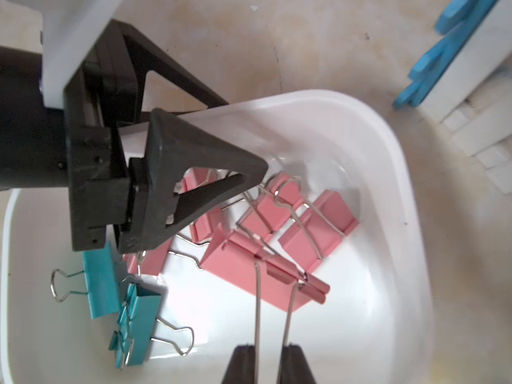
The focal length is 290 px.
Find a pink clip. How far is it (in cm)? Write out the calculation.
Pixel: (309, 241)
Opposite edges: (303, 213), (337, 247)
Size in pixels = sqrt((337 - 303)^2 + (247 - 213)^2) = 48 px
Real size ≈ 3.2 cm
Distance from the camera = focal length * real size / size in pixels = 290 * 3.2 / 48 = 19.3 cm
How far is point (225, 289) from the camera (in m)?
0.217
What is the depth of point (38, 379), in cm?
17.5
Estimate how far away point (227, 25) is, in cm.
25.1
